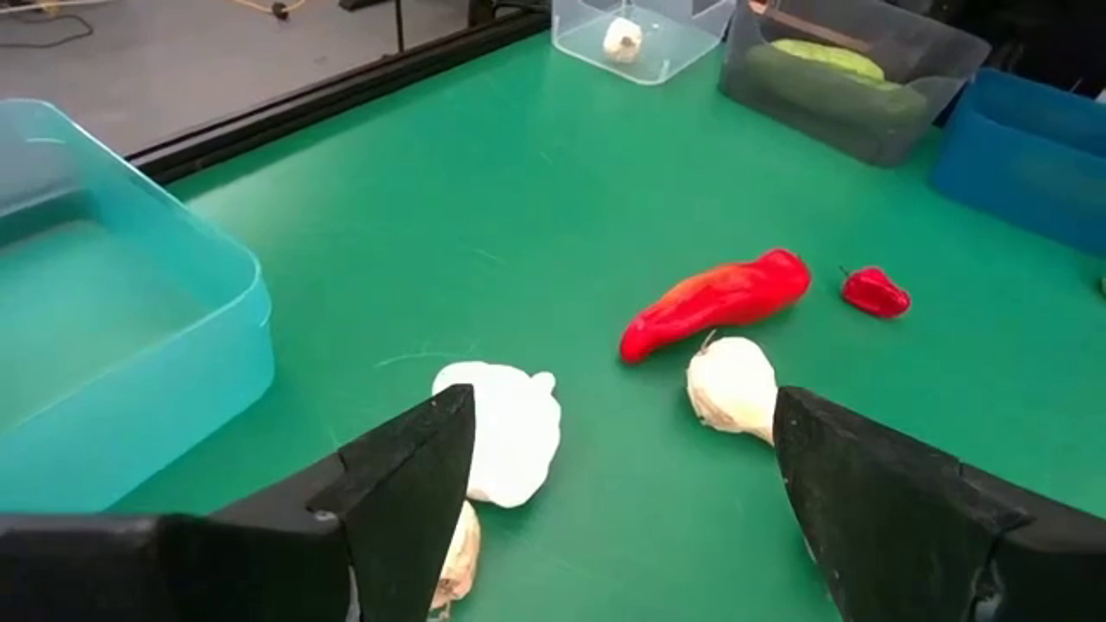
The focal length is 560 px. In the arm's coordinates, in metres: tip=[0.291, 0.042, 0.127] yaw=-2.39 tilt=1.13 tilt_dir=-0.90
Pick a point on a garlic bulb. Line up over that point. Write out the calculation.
Garlic bulb: pixel (731, 374)
Spot straight below the gripper: below the image
Offset right in the image ≈ 0.088 m
Offset up in the image ≈ 0.101 m
Image right, in the arm's axes = (cos(yaw), sin(yaw)) = (cos(-2.39), sin(-2.39)) = (-0.731, -0.683)
Image up, in the arm's axes = (-sin(yaw), cos(yaw)) = (0.683, -0.731)
Move = offset right · image right + offset up · image up = 0.088 · (-0.731, -0.683) + 0.101 · (0.683, -0.731) = (0.005, -0.134) m
Target = tip + move = (0.291, 0.042) + (0.005, -0.134) = (0.296, -0.092) m
Length of the move = √(0.005² + (-0.134)²) = 0.134 m
Lined up to begin with (within 0.02 m)? 0.134 ≥ 0.02, so no
